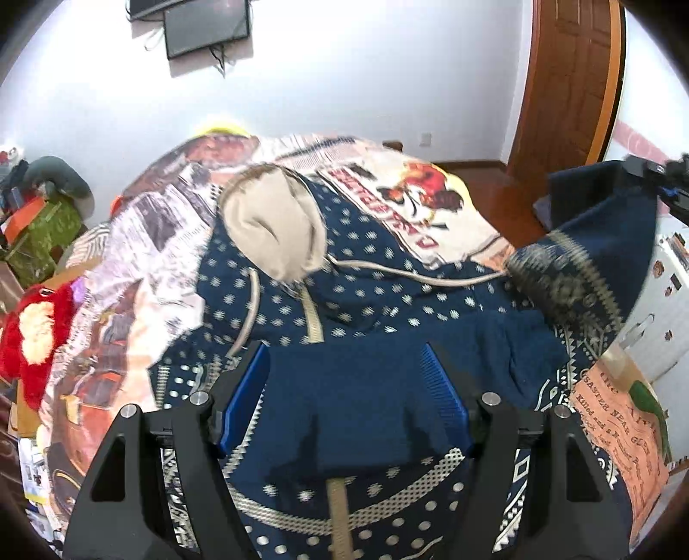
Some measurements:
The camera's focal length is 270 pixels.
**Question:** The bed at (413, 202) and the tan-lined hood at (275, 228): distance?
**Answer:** 0.244 m

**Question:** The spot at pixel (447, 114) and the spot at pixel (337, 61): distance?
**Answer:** 0.838 m

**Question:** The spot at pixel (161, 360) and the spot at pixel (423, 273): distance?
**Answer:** 0.353 m

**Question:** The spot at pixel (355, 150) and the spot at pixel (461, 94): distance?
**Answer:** 1.456 m

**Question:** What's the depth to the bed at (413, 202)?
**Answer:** 0.433 m

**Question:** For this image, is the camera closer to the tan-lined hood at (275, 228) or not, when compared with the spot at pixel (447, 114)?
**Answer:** yes

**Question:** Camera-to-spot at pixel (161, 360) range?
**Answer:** 0.278 m

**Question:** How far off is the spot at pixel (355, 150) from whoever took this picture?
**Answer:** 0.549 m

